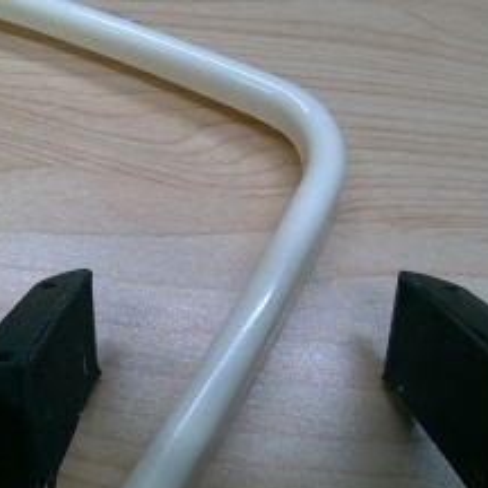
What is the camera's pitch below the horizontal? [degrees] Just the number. 56
